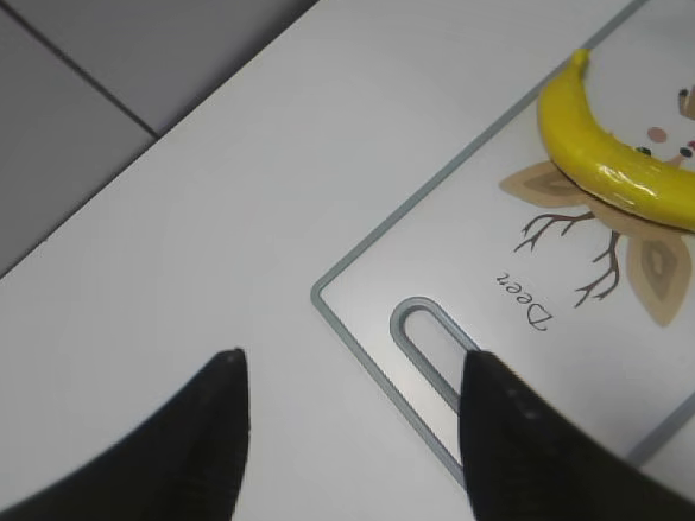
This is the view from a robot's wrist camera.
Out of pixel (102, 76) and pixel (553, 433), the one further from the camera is pixel (102, 76).
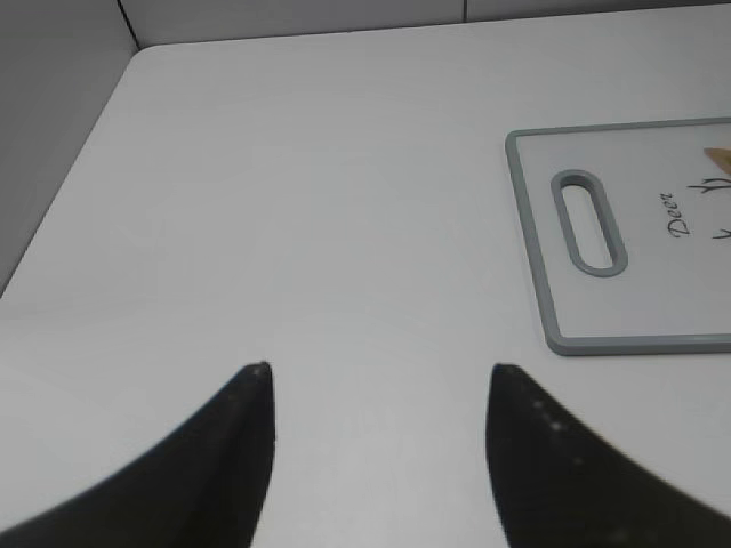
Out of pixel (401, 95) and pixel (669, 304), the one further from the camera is pixel (401, 95).
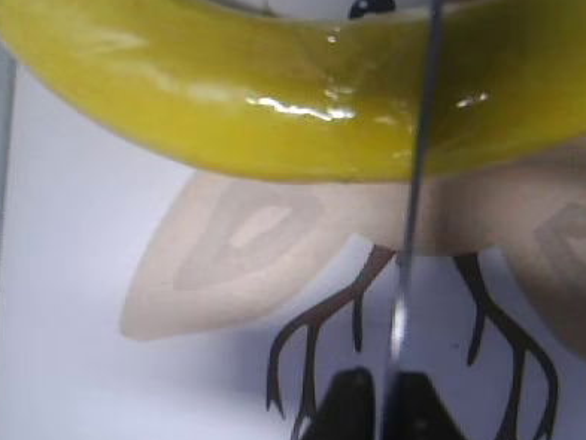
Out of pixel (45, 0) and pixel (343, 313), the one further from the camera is pixel (343, 313).
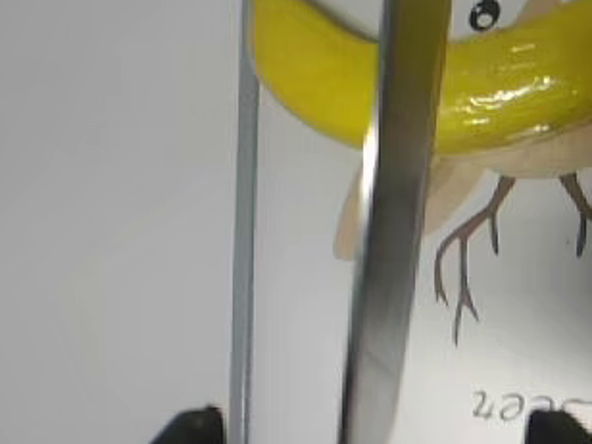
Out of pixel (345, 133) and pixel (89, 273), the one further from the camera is pixel (89, 273).
